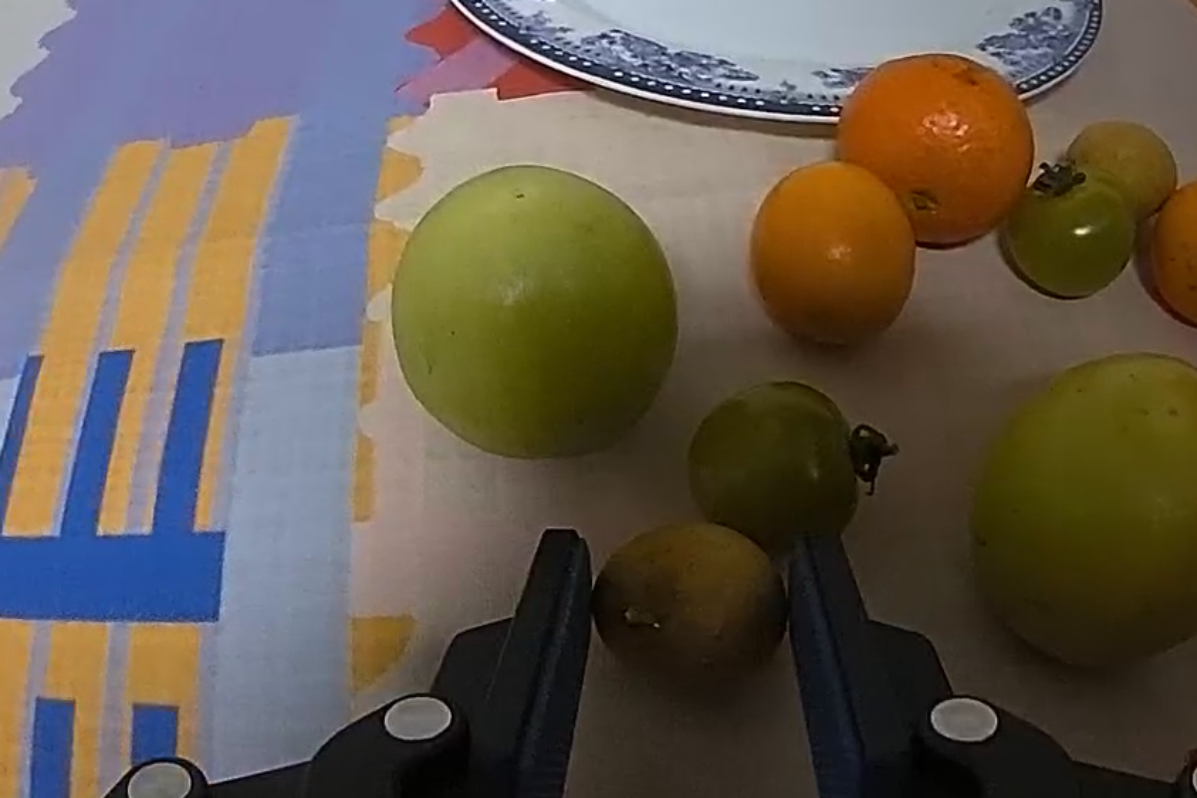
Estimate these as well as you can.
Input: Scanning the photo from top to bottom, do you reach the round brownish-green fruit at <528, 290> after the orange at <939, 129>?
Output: yes
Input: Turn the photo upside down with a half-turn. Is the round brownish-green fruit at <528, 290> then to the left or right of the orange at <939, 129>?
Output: right
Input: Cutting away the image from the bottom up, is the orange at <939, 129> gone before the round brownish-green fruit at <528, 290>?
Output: no
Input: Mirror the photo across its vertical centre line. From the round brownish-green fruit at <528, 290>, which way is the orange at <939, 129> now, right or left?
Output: left
